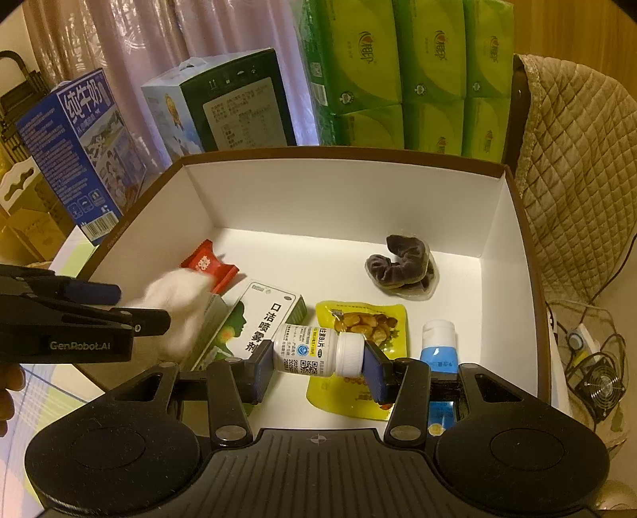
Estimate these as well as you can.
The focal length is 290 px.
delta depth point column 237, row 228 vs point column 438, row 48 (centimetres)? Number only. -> 15.5
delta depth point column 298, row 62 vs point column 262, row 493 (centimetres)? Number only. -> 96.7
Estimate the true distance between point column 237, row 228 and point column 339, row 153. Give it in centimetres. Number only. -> 18.2
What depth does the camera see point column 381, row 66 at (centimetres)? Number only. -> 23.1
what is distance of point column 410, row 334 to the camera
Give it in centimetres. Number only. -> 25.0
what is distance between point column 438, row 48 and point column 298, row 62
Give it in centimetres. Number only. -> 104.4
